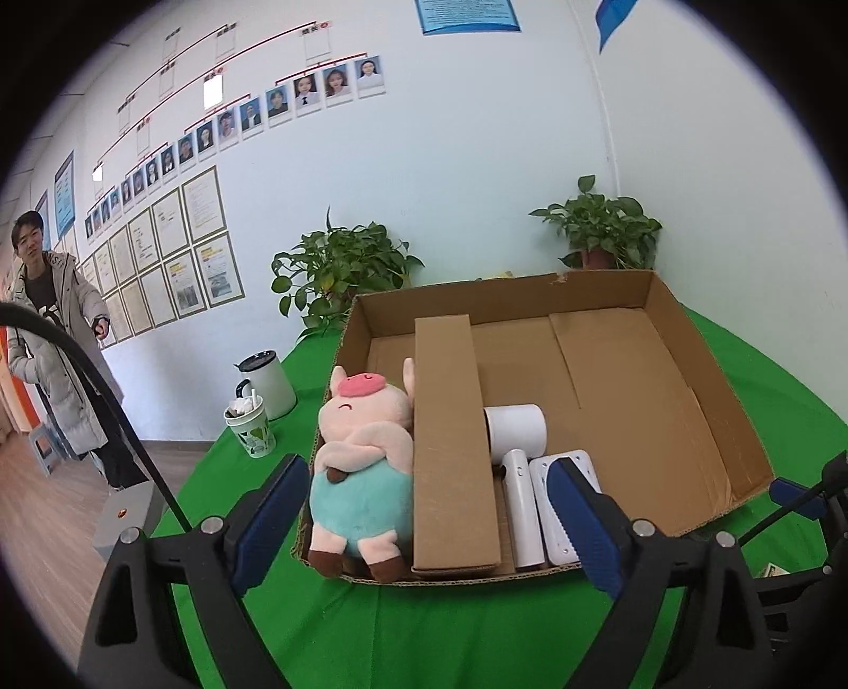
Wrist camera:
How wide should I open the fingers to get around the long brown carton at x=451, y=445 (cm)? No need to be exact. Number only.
6
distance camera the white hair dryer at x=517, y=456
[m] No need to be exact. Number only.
0.26
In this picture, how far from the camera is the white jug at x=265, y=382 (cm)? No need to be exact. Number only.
50
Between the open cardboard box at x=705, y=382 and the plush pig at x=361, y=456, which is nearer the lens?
plush pig
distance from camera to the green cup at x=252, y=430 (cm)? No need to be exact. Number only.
41
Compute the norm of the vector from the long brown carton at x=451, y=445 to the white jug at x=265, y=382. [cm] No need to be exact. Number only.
39
